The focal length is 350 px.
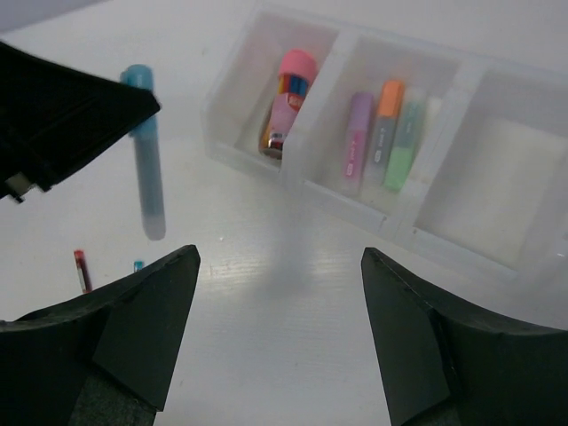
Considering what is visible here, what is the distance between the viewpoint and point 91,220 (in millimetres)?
494

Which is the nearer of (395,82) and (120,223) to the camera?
(395,82)

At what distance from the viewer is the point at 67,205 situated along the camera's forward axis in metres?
0.513

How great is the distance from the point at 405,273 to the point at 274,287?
301 millimetres

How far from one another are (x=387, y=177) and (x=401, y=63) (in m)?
0.116

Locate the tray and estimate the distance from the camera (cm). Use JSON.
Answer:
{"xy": [355, 209], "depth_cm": 34.5}

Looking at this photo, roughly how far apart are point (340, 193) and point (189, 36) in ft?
1.103

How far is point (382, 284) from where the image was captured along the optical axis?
116 mm

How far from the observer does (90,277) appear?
47.5 cm

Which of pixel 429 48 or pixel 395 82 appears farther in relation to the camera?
pixel 395 82

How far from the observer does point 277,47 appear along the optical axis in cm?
42.6

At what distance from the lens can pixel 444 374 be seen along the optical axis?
0.227 feet

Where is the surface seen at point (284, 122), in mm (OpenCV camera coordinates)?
(-8, -96, 384)

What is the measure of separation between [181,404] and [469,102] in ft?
1.444

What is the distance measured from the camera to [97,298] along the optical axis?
3.51 inches

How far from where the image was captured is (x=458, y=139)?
1.207ft

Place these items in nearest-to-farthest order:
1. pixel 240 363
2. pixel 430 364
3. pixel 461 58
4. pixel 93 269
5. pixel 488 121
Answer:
1. pixel 430 364
2. pixel 461 58
3. pixel 488 121
4. pixel 240 363
5. pixel 93 269

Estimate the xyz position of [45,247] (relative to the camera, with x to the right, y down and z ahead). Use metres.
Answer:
(-0.365, 0.054, 0.510)

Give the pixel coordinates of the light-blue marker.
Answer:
(146, 169)
